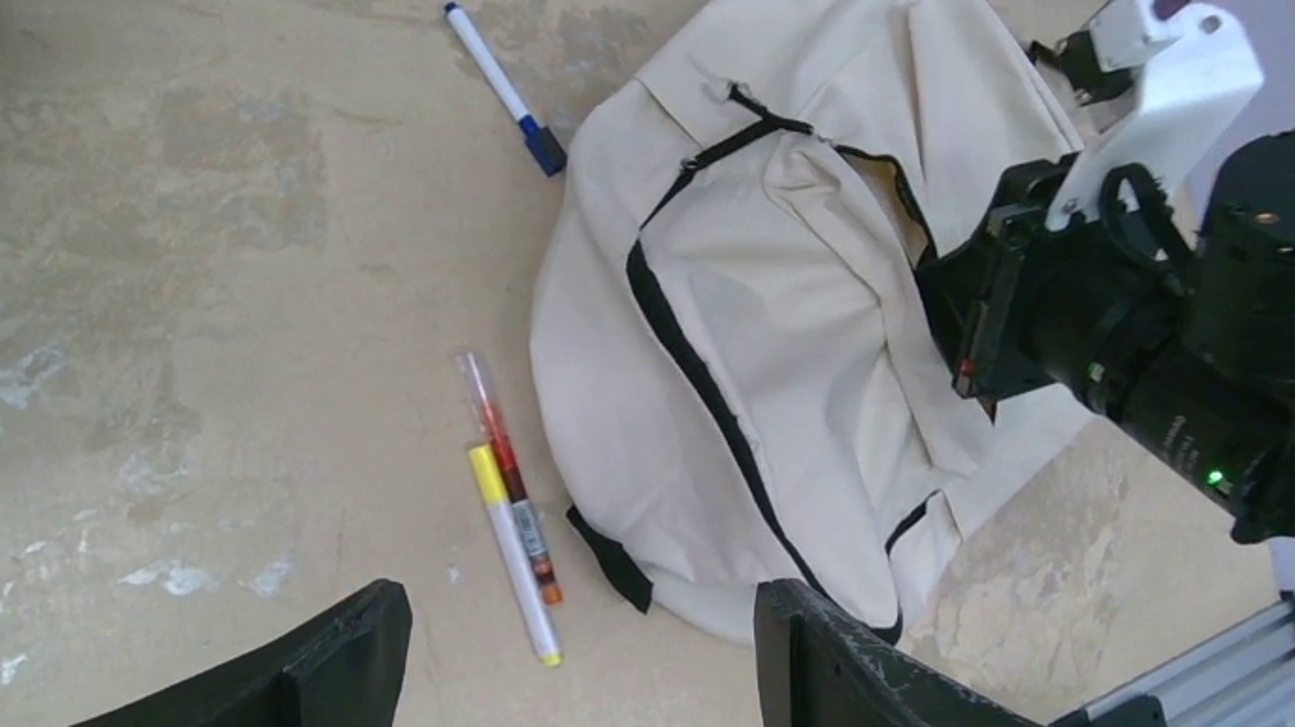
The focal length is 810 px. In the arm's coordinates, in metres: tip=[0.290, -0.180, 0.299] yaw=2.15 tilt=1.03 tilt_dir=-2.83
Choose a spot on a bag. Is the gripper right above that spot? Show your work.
Bag: at (773, 451)
Spot straight below the gripper: (385, 580)
Error right in the image ≈ 0.162 m
Error up in the image ≈ 0.063 m
Image right, in the arm's axes = (cos(yaw), sin(yaw)) = (cos(2.15), sin(2.15)) = (-0.547, 0.837)
Image up, in the arm's axes = (-sin(yaw), cos(yaw)) = (-0.837, -0.547)
Move = error right * image right + error up * image up = 0.162 * (-0.547, 0.837) + 0.063 * (-0.837, -0.547) = (-0.141, 0.101) m
New position = tip + move = (0.290, -0.180) + (-0.141, 0.101) = (0.149, -0.079) m
Length of the move = sqrt((-0.141)^2 + 0.101^2) = 0.173 m
Lined up (within 0.02 m)? 0.173 >= 0.02, so no
